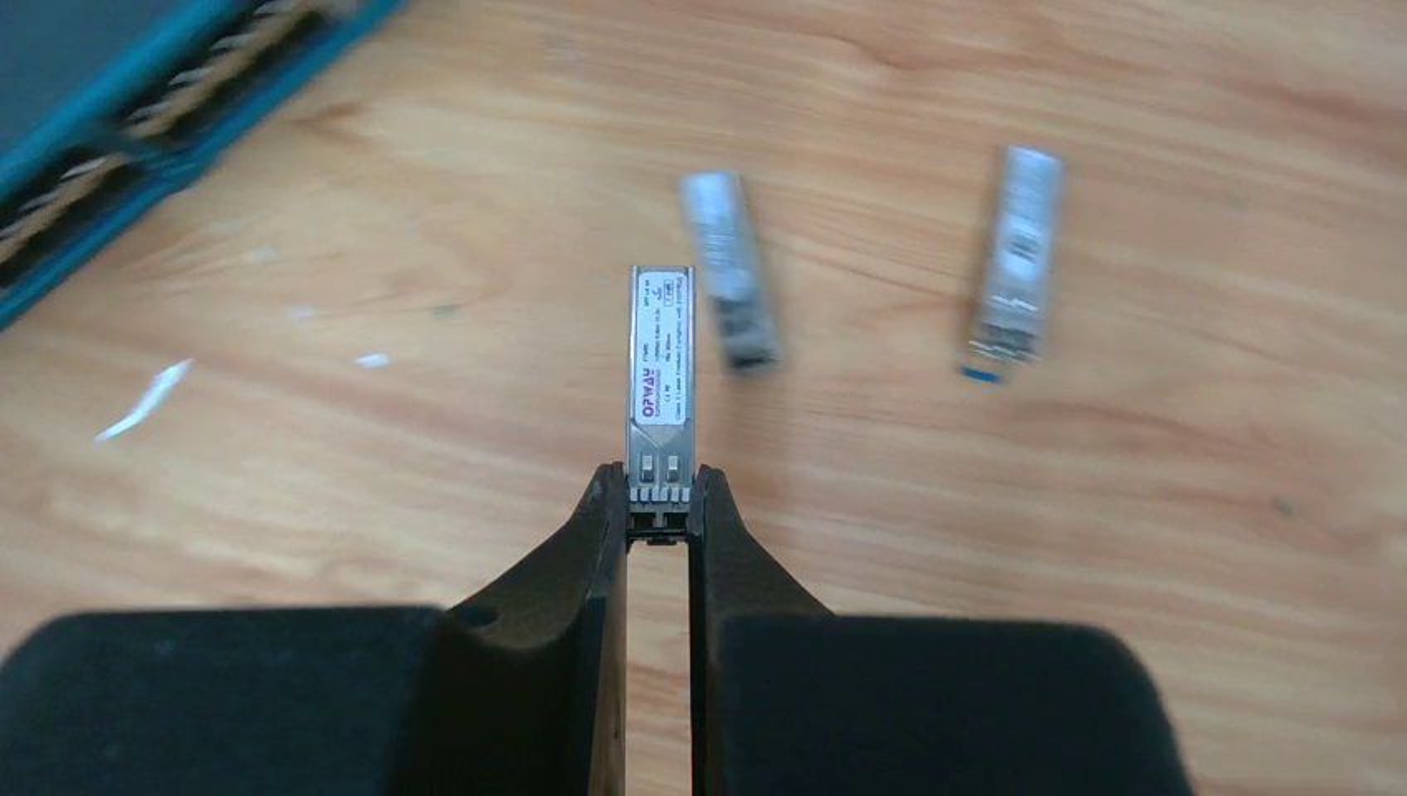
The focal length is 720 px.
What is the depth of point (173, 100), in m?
0.181
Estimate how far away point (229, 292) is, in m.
0.207
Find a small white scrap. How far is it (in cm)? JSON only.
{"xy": [173, 373], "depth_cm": 20.9}
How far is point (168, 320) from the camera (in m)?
0.209
